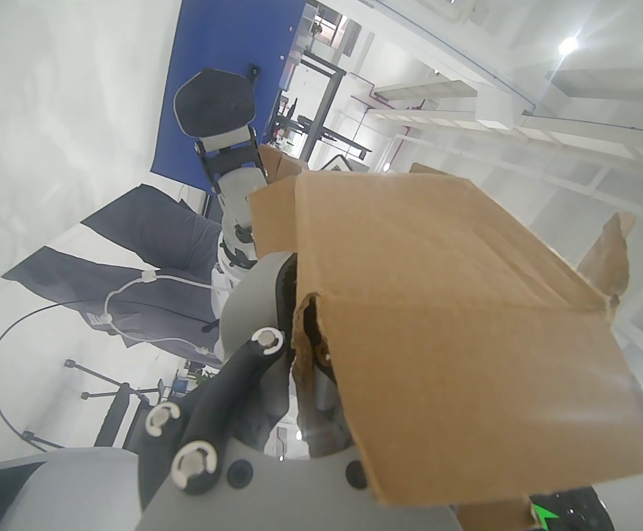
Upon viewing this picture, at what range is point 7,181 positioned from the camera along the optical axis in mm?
206

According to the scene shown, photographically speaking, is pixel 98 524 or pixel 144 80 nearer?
pixel 98 524

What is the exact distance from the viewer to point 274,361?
8.2cm

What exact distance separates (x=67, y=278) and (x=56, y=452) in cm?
50.5

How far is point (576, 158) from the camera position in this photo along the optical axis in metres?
4.636

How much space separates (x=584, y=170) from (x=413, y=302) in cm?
622.3

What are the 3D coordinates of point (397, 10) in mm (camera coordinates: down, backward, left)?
(-4237, -4684, -1260)

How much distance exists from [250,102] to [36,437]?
2.309 m

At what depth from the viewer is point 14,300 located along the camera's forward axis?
1068mm

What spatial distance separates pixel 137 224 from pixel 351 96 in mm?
7498

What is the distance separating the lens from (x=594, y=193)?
420.4 cm

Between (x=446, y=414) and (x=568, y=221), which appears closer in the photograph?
(x=446, y=414)

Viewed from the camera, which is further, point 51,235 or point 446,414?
point 51,235

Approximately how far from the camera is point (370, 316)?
0.245ft

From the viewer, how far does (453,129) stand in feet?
21.834

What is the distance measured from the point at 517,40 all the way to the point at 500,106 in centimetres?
108.7

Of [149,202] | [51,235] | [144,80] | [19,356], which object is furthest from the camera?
[19,356]

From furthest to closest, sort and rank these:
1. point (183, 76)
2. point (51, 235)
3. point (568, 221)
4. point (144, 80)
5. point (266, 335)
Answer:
1. point (568, 221)
2. point (183, 76)
3. point (144, 80)
4. point (51, 235)
5. point (266, 335)

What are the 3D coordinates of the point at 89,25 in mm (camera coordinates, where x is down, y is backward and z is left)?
(-232, -242, 222)

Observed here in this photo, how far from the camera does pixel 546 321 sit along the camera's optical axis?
0.260ft

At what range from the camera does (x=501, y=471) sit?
55 mm

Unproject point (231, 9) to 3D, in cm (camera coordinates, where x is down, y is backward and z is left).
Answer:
(-44.4, -47.2, 15.5)

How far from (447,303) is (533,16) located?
674.4 centimetres
